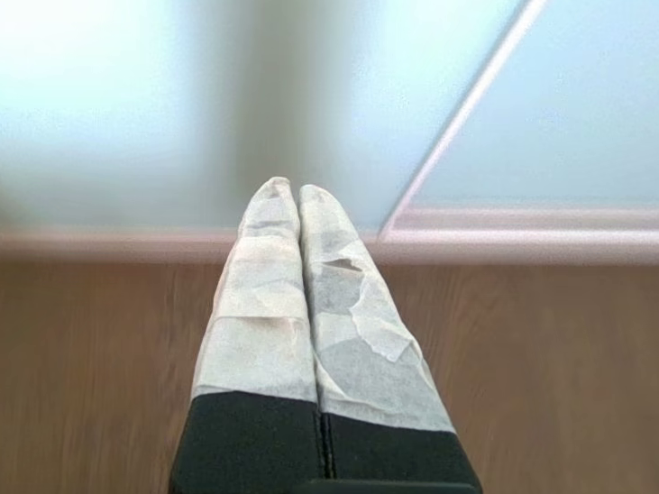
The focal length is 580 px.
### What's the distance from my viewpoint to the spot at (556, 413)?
Its depth is about 33.9 inches.

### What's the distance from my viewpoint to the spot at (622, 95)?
Its depth is about 22.3 inches.

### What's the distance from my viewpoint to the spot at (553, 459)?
Its depth is about 33.1 inches.

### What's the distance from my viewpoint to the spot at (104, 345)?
Its depth is about 31.3 inches.

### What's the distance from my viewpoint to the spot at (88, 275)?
Its depth is about 32.4 inches.

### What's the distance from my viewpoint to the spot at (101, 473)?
Its depth is about 29.2 inches.

